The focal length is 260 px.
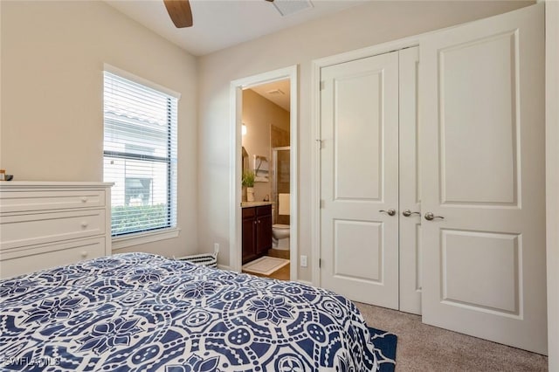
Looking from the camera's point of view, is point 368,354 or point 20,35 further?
point 20,35

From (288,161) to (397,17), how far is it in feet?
10.9

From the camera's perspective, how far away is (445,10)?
2.18 metres

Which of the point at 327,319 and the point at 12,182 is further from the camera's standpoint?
the point at 12,182

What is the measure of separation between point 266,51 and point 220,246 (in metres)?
2.47

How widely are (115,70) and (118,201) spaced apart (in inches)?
51.5

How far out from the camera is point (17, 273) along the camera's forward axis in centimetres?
174

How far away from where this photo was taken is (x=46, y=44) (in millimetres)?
2100

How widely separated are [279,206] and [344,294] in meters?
2.86

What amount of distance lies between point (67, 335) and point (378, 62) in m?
2.75

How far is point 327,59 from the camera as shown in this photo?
264cm

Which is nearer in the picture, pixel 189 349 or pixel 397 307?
pixel 189 349

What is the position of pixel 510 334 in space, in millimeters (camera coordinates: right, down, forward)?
(1597, 1030, 1791)

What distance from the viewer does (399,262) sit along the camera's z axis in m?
2.30

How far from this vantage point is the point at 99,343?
2.39ft

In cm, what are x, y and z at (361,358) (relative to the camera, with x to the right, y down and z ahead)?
(31, 65, 98)

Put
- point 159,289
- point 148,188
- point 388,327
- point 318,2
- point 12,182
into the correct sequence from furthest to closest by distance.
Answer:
point 148,188 → point 318,2 → point 388,327 → point 12,182 → point 159,289

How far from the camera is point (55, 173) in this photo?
215cm

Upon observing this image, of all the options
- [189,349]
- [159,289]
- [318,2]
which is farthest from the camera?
[318,2]

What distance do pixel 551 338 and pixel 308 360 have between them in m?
1.59

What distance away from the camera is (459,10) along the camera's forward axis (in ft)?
7.01

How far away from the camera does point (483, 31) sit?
1.89 m

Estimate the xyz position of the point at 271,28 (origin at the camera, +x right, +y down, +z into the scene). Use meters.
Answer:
(-0.09, -1.77, 2.90)
